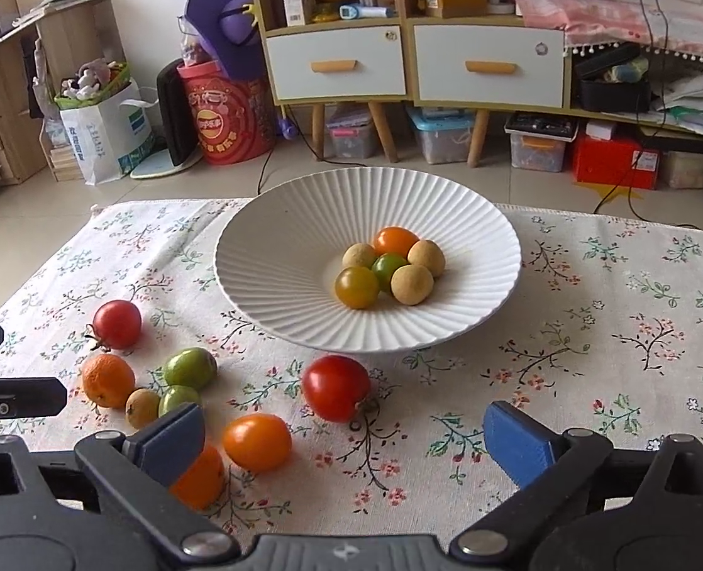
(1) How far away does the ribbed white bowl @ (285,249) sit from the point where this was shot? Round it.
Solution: Approx. 0.34 m.
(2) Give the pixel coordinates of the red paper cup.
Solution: I can't answer that: there isn't a red paper cup in the photo.
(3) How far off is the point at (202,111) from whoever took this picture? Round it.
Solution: Approx. 1.32 m.
